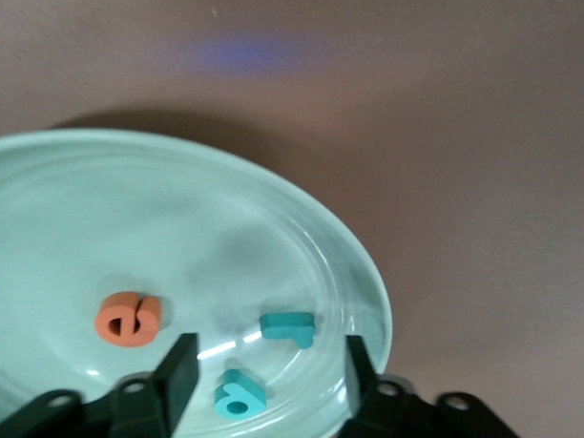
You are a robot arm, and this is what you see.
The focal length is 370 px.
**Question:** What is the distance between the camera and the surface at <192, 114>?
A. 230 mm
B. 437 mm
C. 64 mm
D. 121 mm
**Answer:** D

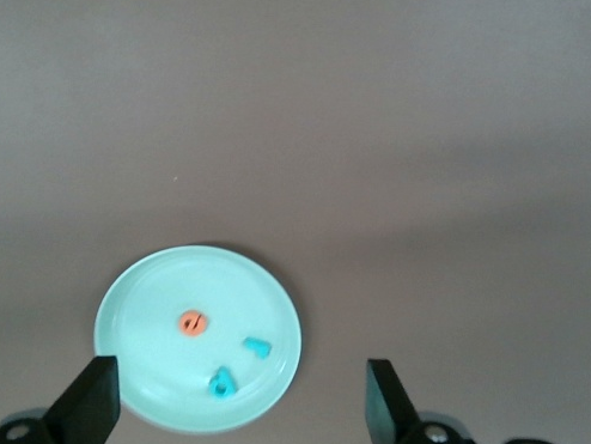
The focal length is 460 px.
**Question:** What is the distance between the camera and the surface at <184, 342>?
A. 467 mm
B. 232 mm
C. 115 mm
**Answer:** A

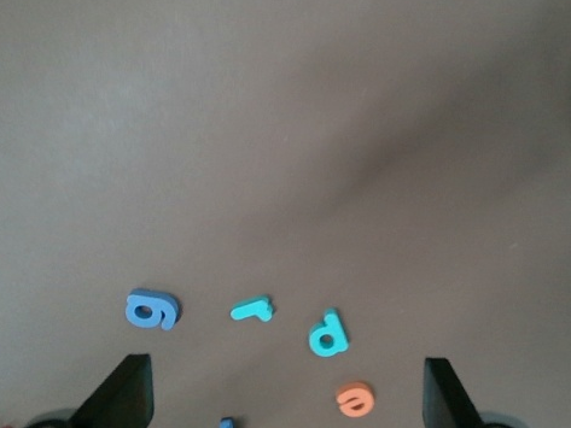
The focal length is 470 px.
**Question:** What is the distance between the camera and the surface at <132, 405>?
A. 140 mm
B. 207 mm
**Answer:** A

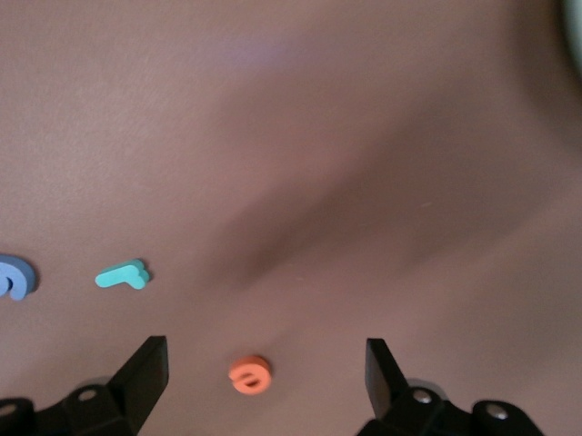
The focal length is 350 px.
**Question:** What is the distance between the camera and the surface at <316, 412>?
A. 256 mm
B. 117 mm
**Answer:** A

